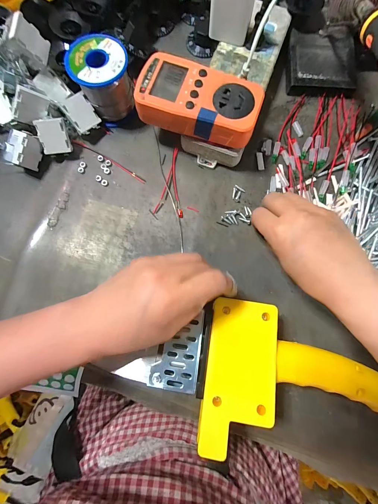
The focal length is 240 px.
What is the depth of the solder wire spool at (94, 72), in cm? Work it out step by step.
Endpoints: (105, 34), (106, 121)
Real span ≈ 10.2 cm
Apparent span = √((106 − 105)² + (121 − 34)²) = 87 px
Distance from the camera = focal length × real span / apparent span = 240 × 10.2 / 87 = 28.1 cm
